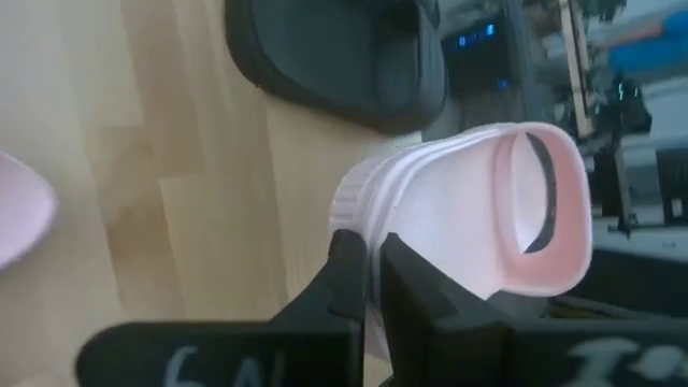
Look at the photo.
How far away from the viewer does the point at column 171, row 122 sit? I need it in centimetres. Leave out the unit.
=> 32
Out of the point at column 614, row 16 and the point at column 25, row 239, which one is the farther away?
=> point at column 614, row 16
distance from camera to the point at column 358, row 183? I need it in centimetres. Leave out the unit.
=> 12
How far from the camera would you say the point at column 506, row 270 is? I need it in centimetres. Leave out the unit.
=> 18
